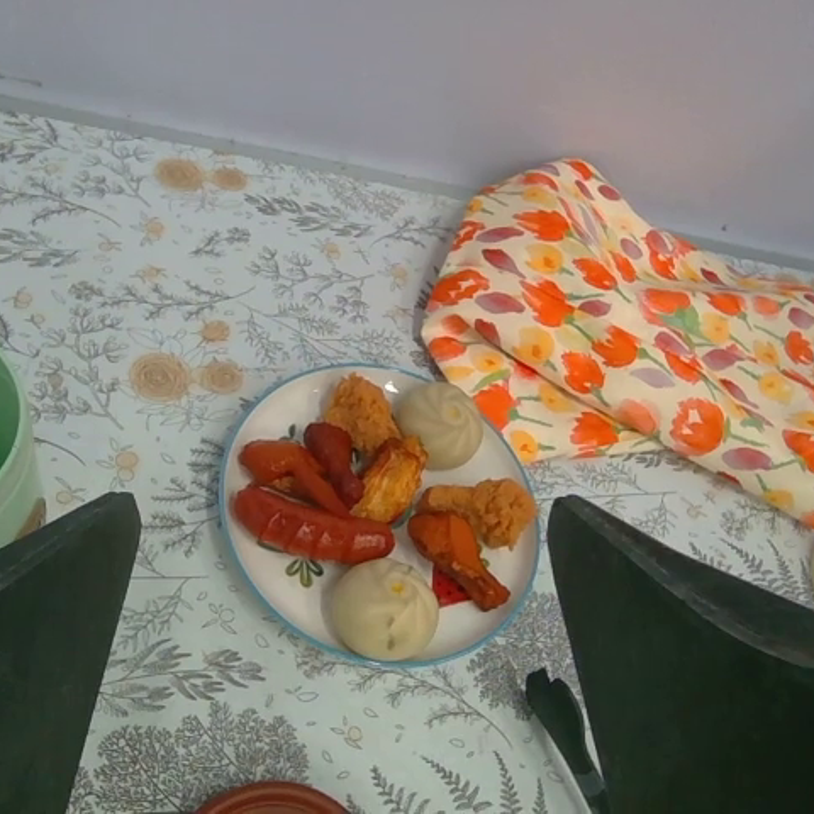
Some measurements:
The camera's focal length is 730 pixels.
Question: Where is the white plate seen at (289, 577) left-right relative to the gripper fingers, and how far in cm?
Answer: left: 3.6 centimetres

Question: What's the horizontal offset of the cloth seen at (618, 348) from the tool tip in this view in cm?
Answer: right: 19.8 centimetres

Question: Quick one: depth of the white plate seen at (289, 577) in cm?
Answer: ~42.3 centimetres

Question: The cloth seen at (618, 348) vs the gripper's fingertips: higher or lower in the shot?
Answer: higher

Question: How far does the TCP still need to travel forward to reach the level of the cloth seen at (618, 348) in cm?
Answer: ~30.5 centimetres

